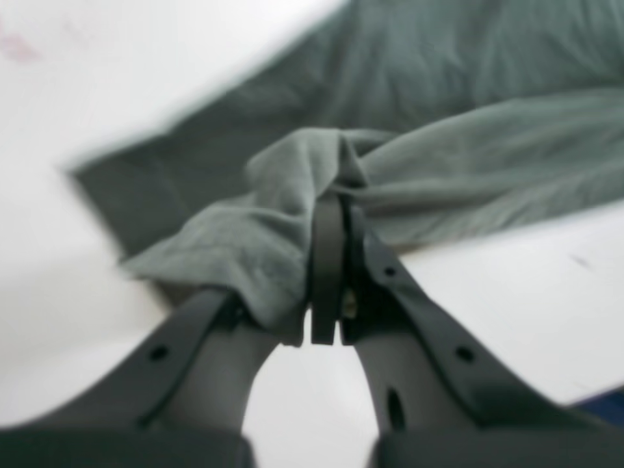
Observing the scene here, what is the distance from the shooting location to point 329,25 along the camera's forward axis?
0.861ft

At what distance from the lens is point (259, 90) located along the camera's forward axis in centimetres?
26.3

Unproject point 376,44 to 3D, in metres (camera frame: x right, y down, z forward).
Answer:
(0.046, -0.134, 0.251)

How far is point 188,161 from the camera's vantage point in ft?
0.875

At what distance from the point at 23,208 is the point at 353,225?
0.288m

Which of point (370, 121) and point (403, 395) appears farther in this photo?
point (370, 121)

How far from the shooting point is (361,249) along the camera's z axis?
0.096 meters

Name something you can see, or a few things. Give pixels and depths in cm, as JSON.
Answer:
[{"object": "t-shirt", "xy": [479, 162], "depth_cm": 24.0}]

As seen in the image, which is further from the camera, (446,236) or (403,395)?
(446,236)

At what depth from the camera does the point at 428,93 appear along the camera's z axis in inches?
9.78

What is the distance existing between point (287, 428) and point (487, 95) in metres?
0.281

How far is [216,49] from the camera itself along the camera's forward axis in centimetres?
26.7

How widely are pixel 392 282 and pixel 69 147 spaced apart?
28.6 cm

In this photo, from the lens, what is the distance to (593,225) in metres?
0.258

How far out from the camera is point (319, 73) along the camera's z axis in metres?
0.252

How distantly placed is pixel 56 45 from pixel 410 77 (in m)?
0.267

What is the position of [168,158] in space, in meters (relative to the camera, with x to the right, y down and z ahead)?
(-0.108, -0.057, 0.268)
